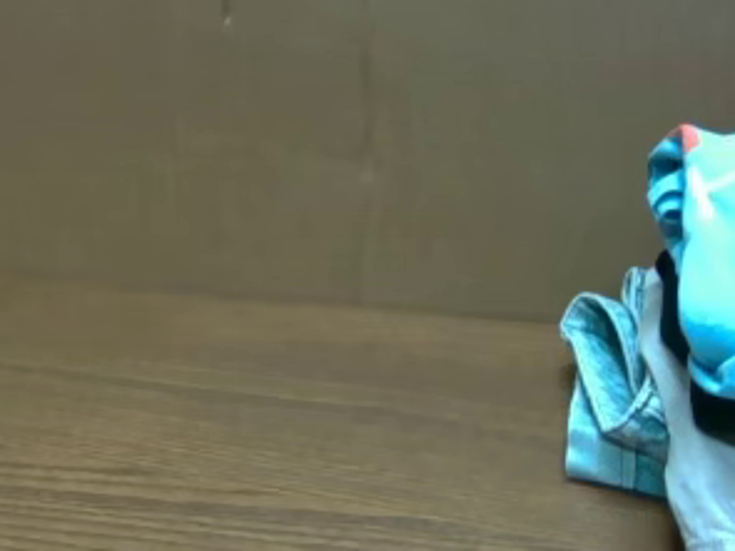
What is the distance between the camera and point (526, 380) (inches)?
21.6in
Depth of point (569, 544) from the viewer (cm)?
39.4cm
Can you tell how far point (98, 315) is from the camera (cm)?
62.5cm
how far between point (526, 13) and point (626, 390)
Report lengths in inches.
9.7in
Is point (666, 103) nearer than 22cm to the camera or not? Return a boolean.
false
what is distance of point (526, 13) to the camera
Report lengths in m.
0.541m
